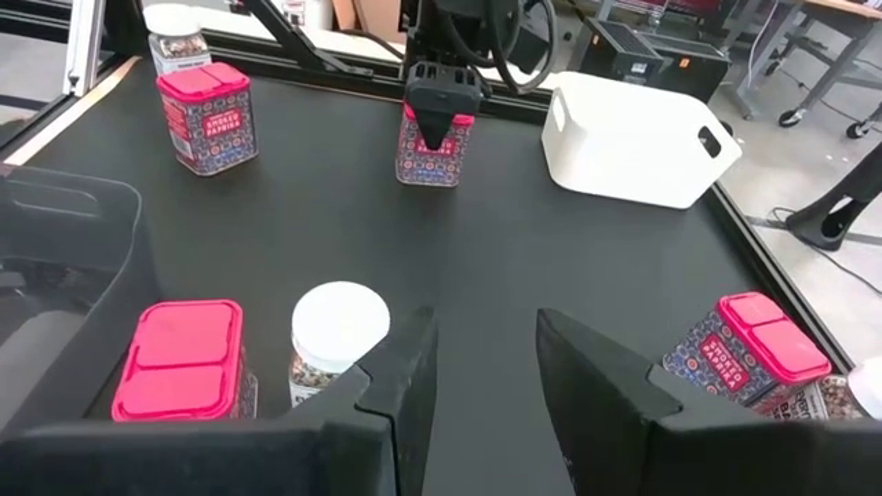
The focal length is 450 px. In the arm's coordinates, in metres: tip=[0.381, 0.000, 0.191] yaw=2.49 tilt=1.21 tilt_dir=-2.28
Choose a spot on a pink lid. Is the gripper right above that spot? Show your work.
Pink lid: at (179, 383)
Going straight down, the gripper lands: below the image
Gap right in the image ≈ -0.111 m
Gap up in the image ≈ 0.039 m
Image right, in the arm's axes = (cos(yaw), sin(yaw)) = (cos(2.49), sin(2.49)) = (-0.795, 0.606)
Image up, in the arm's axes = (-sin(yaw), cos(yaw)) = (-0.606, -0.795)
Move = gap right × image right + gap up × image up = -0.111 × (-0.795, 0.606) + 0.039 × (-0.606, -0.795) = (0.065, -0.098) m
Goal = tip + move = (0.381, 0.000) + (0.065, -0.098) = (0.446, -0.098) m
Distance to move = √(0.065² + (-0.098)²) = 0.118 m
Lined up (within 0.02 m)? 0.118 ≥ 0.02, so no
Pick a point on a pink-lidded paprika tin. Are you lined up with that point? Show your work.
Pink-lidded paprika tin: at (207, 91)
Going straight down, the gripper lands: below the image
Gap right in the image ≈ -0.194 m
Gap up in the image ≈ 0.294 m
Image right, in the arm's axes = (cos(yaw), sin(yaw)) = (cos(2.49), sin(2.49)) = (-0.795, 0.606)
Image up, in the arm's axes = (-sin(yaw), cos(yaw)) = (-0.606, -0.795)
Move = gap right × image right + gap up × image up = -0.194 × (-0.795, 0.606) + 0.294 × (-0.606, -0.795) = (-0.024, -0.351) m
Goal = tip + move = (0.381, 0.000) + (-0.024, -0.351) = (0.357, -0.351) m
Distance to move = √((-0.024)² + (-0.351)²) = 0.352 m
Lined up (within 0.02 m)? 0.352 ≥ 0.02, so no
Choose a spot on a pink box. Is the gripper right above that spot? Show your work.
Pink box: at (746, 356)
Going straight down, the gripper lands: below the image
Gap right in the image ≈ 0.211 m
Gap up in the image ≈ 0.102 m
Image right, in the arm's axes = (cos(yaw), sin(yaw)) = (cos(2.49), sin(2.49)) = (-0.795, 0.606)
Image up, in the arm's axes = (-sin(yaw), cos(yaw)) = (-0.606, -0.795)
Move = gap right × image right + gap up × image up = 0.211 × (-0.795, 0.606) + 0.102 × (-0.606, -0.795) = (-0.230, 0.047) m
Goal = tip + move = (0.381, 0.000) + (-0.230, 0.047) = (0.151, 0.047) m
Distance to move = √((-0.230)² + 0.047²) = 0.235 m
Lined up (within 0.02 m)? 0.235 ≥ 0.02, so no
